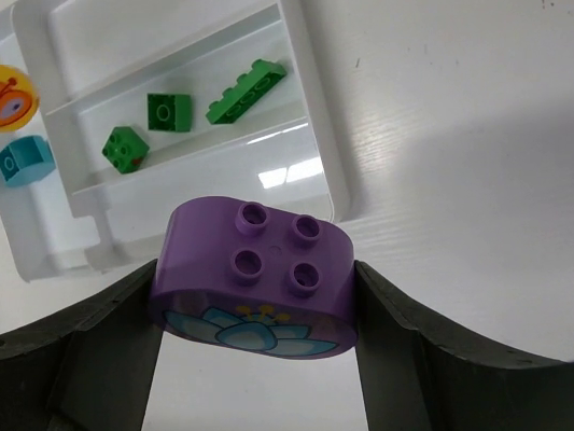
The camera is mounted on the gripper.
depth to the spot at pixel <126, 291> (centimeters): 10.8
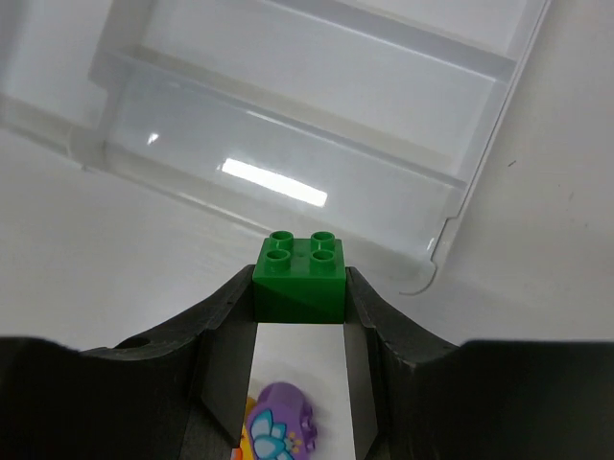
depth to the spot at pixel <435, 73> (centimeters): 26.4
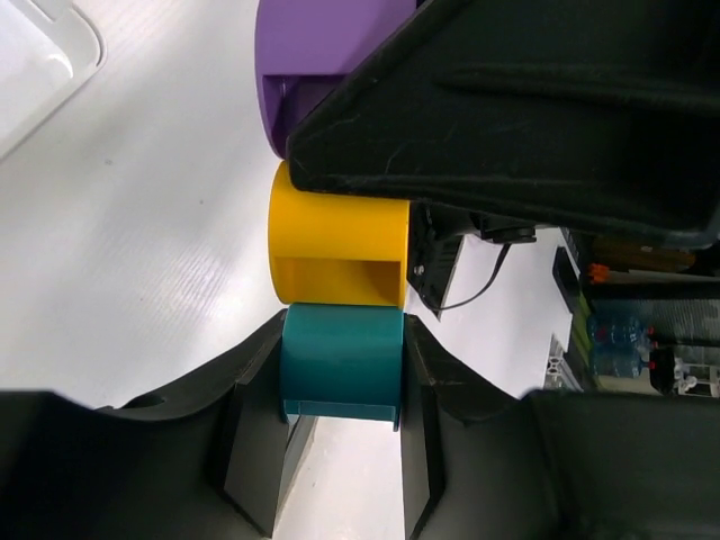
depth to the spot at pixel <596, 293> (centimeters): 390.8
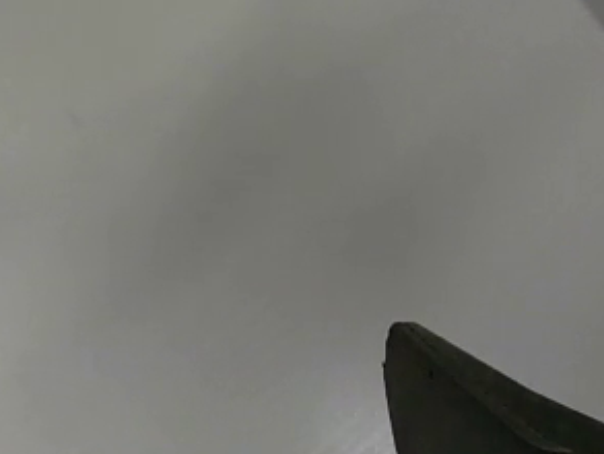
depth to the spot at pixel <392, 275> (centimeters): 32.9
